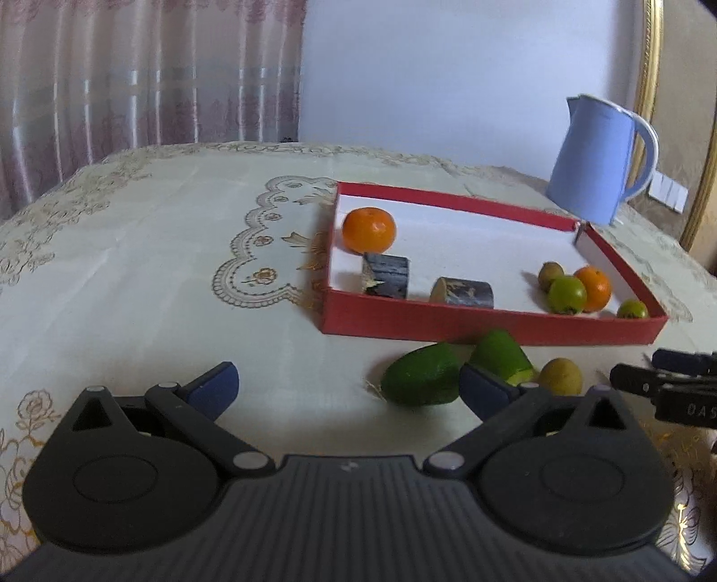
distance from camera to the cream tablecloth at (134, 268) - 23 centimeters.
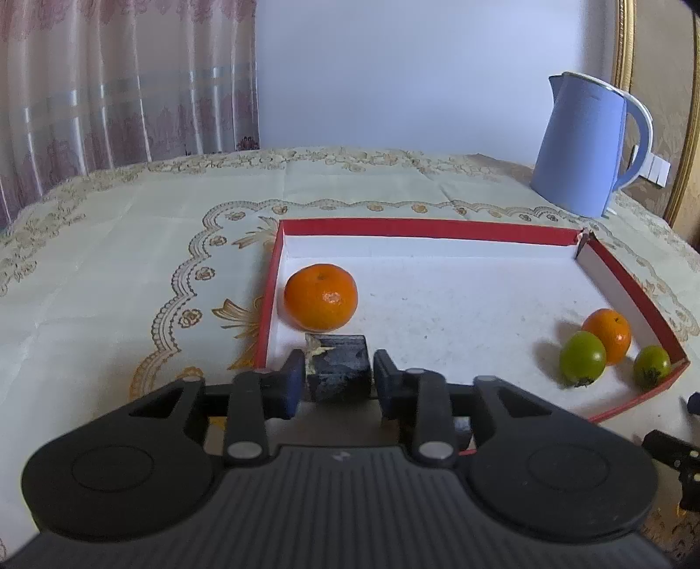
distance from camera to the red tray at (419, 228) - 26 centimeters.
